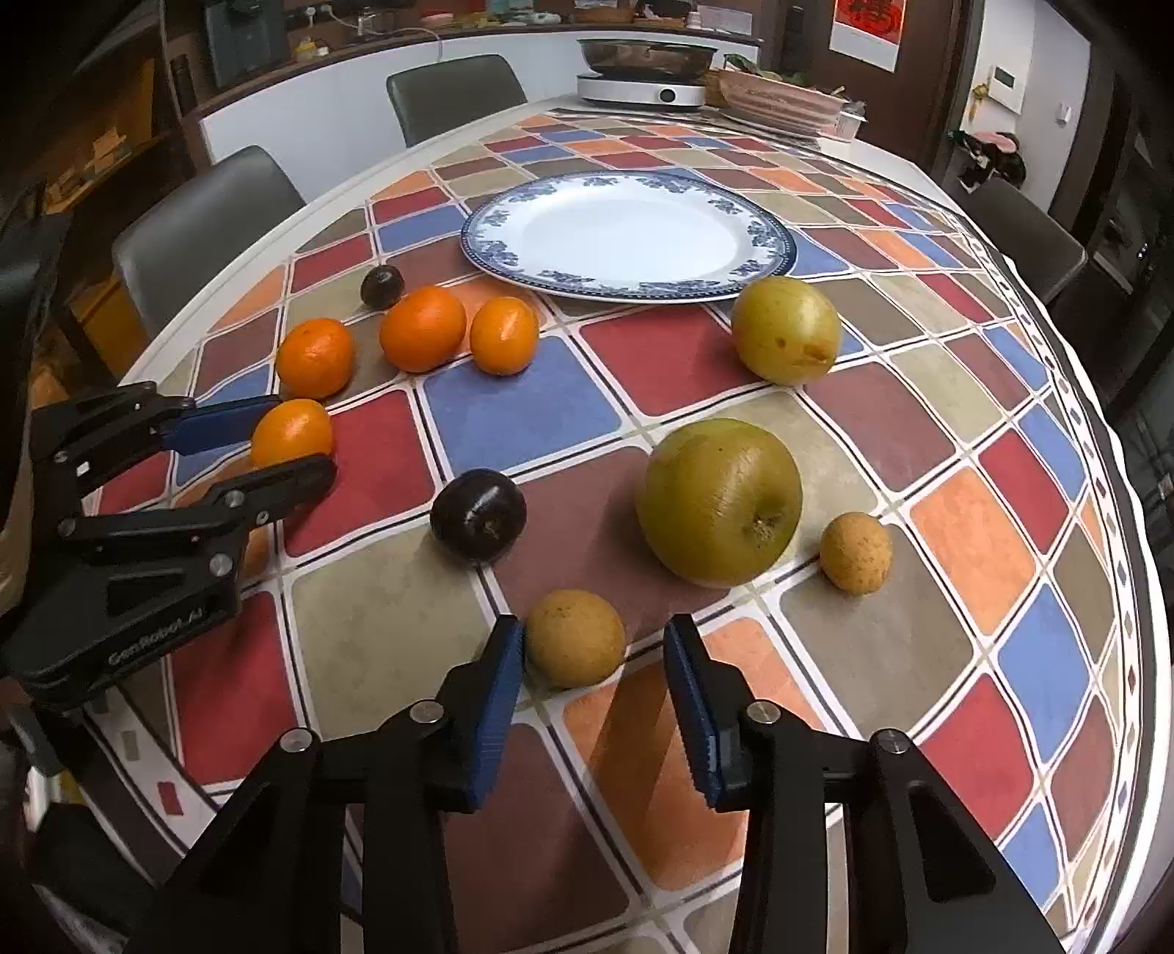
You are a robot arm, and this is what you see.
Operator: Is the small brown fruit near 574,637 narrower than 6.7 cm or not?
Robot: Yes.
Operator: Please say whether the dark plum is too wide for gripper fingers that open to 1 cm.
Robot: Yes.
